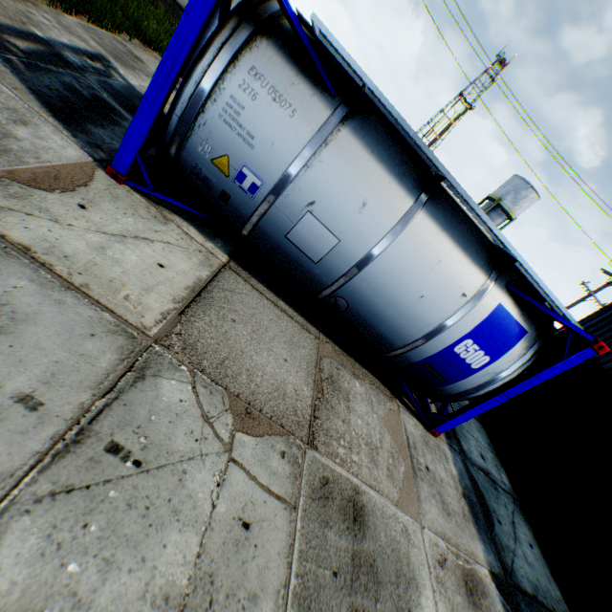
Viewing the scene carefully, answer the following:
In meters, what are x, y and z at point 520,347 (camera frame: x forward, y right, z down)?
(4.82, 3.38, 0.66)

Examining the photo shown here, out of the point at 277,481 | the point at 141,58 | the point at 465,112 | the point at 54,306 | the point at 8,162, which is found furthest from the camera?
the point at 465,112

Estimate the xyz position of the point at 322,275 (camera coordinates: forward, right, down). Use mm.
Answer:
(4574, 250, -450)

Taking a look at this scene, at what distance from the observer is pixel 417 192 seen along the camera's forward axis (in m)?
4.10

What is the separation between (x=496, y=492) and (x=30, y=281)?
320 inches

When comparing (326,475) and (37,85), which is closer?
(326,475)

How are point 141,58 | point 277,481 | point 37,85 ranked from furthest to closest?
1. point 141,58
2. point 37,85
3. point 277,481

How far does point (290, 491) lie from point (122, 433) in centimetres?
159

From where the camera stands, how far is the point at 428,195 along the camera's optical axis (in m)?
4.16

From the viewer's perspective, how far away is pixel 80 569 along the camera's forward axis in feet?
5.49

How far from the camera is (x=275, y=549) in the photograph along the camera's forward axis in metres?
2.46

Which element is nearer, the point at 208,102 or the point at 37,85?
the point at 208,102

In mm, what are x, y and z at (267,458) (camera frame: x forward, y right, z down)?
(2953, -374, 1472)

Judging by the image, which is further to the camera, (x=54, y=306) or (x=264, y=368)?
(x=264, y=368)

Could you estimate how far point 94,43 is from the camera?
6734 mm

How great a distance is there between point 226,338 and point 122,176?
263 centimetres

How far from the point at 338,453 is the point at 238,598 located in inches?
72.3

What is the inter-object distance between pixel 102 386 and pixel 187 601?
5.03 feet

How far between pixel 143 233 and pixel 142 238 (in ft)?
0.34

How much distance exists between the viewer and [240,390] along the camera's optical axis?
3.27m

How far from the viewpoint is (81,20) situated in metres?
7.65

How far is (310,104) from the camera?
3631mm

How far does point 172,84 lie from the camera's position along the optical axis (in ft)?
11.6
